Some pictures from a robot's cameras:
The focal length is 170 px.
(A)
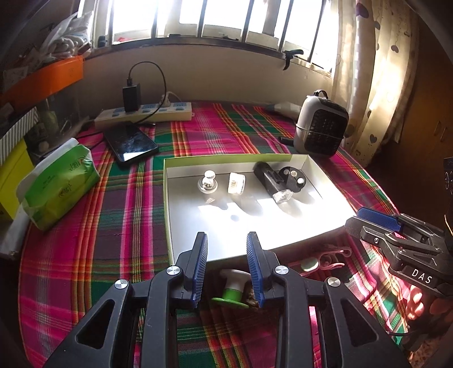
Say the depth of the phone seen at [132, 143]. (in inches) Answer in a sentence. That's 11.1 inches.
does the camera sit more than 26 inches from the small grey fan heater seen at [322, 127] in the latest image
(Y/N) N.
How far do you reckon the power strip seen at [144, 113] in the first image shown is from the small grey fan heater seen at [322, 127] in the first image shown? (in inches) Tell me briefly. About 15.5 inches.
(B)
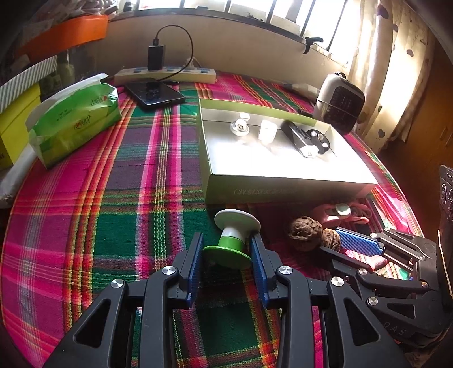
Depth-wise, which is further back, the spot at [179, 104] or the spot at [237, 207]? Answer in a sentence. The spot at [179, 104] is deeper.
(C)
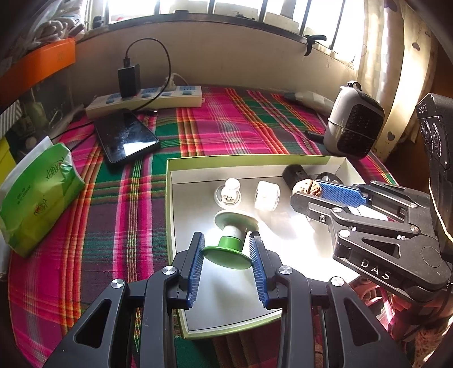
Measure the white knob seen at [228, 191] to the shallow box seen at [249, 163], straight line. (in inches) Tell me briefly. Somewhere around 1.8 inches.
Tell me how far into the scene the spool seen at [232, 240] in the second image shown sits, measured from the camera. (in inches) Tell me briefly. 4.2 inches, roughly.
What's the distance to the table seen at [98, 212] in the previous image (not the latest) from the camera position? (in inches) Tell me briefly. Approximately 4.7 inches.
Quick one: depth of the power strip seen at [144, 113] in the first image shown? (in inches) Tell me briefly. Looks like 13.7 inches.
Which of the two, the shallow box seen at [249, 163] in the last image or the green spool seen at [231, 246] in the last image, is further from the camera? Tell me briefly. the shallow box
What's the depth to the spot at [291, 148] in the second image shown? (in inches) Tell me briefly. Approximately 9.3 inches.
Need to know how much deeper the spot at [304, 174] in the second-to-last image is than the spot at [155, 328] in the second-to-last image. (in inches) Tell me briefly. 6.4 inches, approximately.
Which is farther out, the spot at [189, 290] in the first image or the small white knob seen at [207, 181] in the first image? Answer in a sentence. I think the small white knob seen at [207, 181] in the first image.
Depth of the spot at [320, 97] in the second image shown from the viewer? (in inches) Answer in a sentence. I'd say 11.6 inches.
